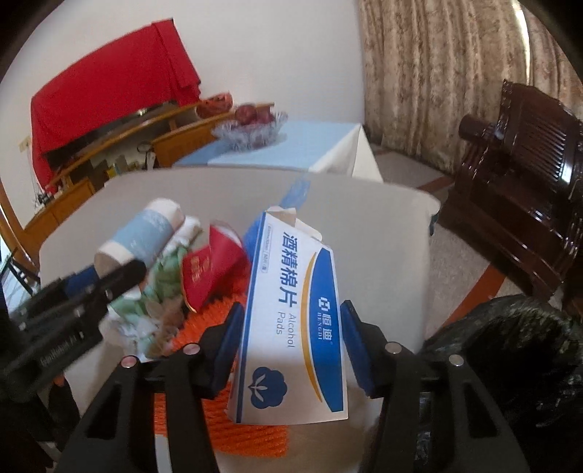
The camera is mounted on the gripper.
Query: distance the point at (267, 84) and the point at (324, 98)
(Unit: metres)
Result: Approx. 0.62 meters
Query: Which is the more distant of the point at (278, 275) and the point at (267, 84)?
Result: The point at (267, 84)
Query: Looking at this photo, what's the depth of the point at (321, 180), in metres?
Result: Approx. 0.43 meters
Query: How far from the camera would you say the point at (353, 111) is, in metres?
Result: Approx. 2.05 meters
